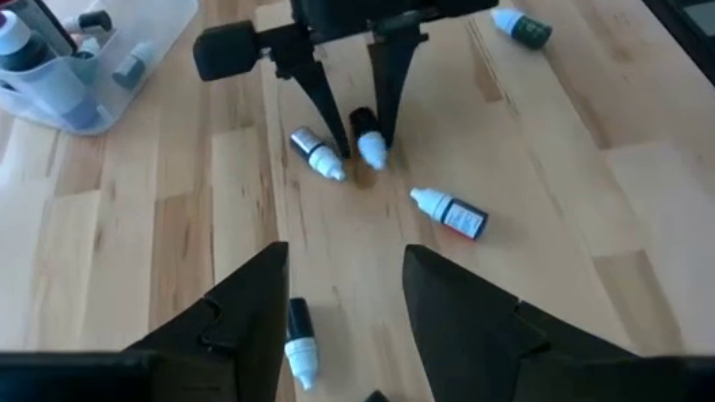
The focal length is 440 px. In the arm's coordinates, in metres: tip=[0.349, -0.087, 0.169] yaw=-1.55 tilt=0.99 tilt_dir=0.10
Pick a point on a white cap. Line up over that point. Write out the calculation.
White cap: at (4, 38)
Where the gripper would land: (373, 396)
Error right in the picture ~ -0.223 m
Error up in the picture ~ 0.205 m
Picture right, in the arm's axes = (cos(yaw), sin(yaw)) = (cos(-1.55), sin(-1.55)) = (0.021, -1.000)
Picture up, in the arm's axes = (-sin(yaw), cos(yaw)) = (1.000, 0.021)
Move = error right * picture right + error up * picture up = -0.223 * (0.021, -1.000) + 0.205 * (1.000, 0.021) = (0.200, 0.227) m
New position = tip + move = (0.349, -0.087) + (0.200, 0.227) = (0.549, 0.140) m
Distance to move = sqrt(0.200**2 + 0.227**2) = 0.303 m
Already lined up (within 0.02 m)? 0.303 >= 0.02, so no
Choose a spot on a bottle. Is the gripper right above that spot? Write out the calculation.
Bottle: at (442, 207)
Where the gripper would land: (373, 396)
Error right in the picture ~ 0.051 m
Error up in the picture ~ 0.104 m
Picture right, in the arm's axes = (cos(yaw), sin(yaw)) = (cos(-1.55), sin(-1.55)) = (0.021, -1.000)
Picture up, in the arm's axes = (-sin(yaw), cos(yaw)) = (1.000, 0.021)
Move = error right * picture right + error up * picture up = 0.051 * (0.021, -1.000) + 0.104 * (1.000, 0.021) = (0.105, -0.049) m
New position = tip + move = (0.349, -0.087) + (0.105, -0.049) = (0.454, -0.136) m
Distance to move = sqrt(0.105**2 + (-0.049)**2) = 0.116 m
Lined up (within 0.02 m)? 0.116 >= 0.02, so no
